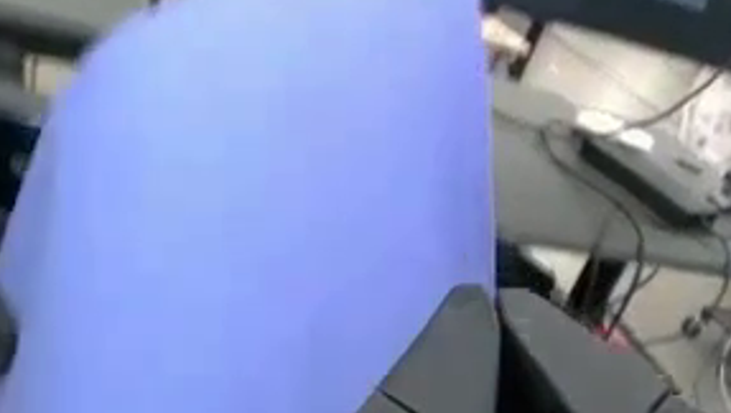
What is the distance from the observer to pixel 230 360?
0.483 feet

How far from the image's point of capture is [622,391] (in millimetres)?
73

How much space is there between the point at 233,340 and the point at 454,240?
54 mm

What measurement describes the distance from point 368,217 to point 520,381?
4.6 cm

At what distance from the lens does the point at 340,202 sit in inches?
5.24

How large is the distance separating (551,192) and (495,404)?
0.92m

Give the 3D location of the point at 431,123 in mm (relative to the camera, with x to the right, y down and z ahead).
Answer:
(10, -12, 121)

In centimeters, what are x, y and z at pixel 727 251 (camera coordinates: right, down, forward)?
(44.9, 5.5, 99.7)

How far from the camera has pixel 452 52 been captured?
0.12 meters

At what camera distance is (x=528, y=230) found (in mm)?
861

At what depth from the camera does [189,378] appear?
0.16 m

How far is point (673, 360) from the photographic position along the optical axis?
2750 mm

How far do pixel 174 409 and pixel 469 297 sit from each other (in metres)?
0.08

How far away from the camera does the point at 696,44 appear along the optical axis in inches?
45.71

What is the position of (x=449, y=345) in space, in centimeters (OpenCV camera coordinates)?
(0.9, 1.4, 8.3)

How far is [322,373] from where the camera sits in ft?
0.42

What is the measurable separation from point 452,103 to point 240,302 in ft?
0.18

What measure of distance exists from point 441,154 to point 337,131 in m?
0.03
